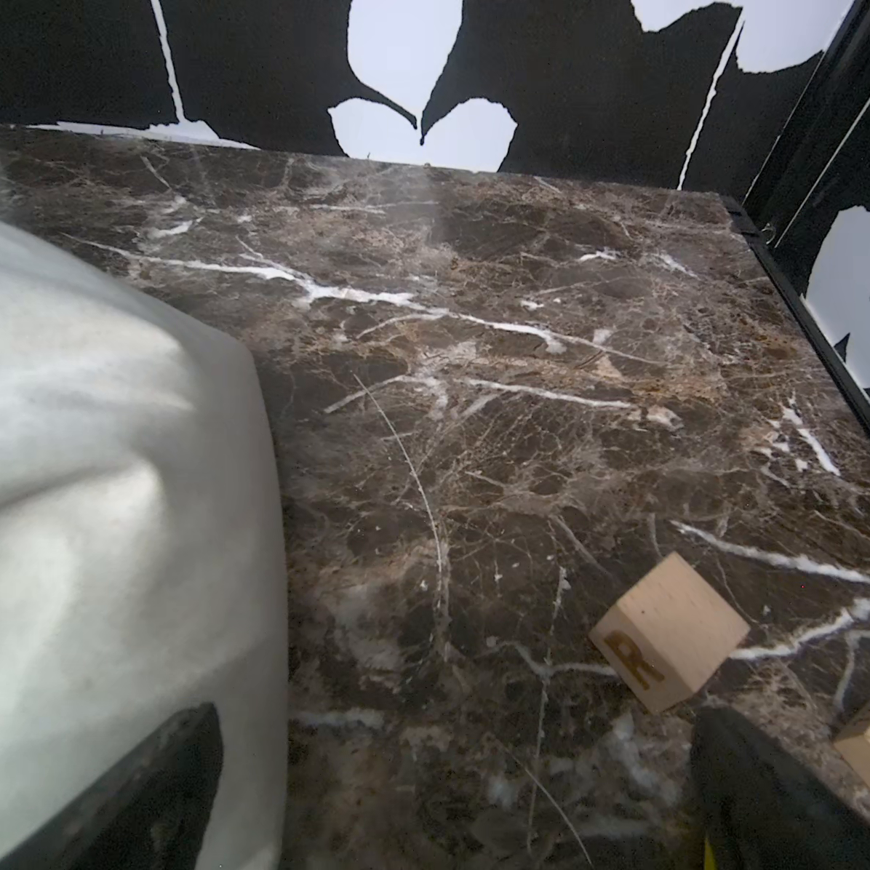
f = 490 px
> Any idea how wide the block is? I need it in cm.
4 cm
